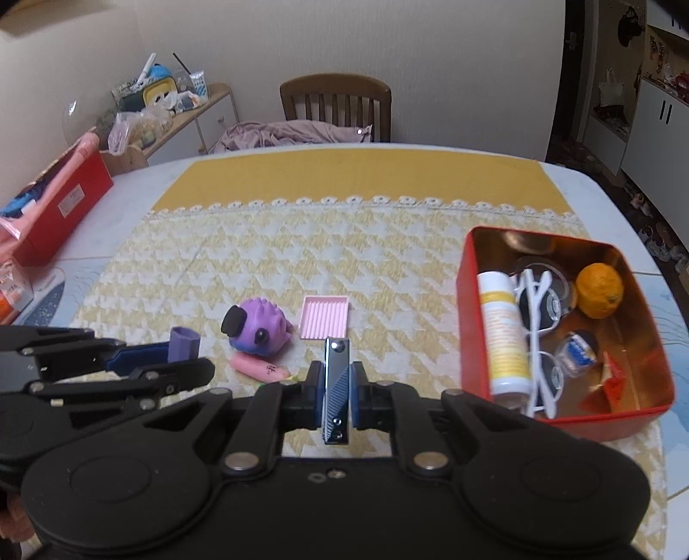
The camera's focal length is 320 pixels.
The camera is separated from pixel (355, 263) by 0.342 m.
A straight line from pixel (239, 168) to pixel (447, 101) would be 0.894 m long.
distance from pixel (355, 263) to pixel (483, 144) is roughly 1.102 m
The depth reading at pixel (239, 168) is 0.528 m.
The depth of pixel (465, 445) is 0.067 m.
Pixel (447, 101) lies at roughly 0.989 m from the camera.
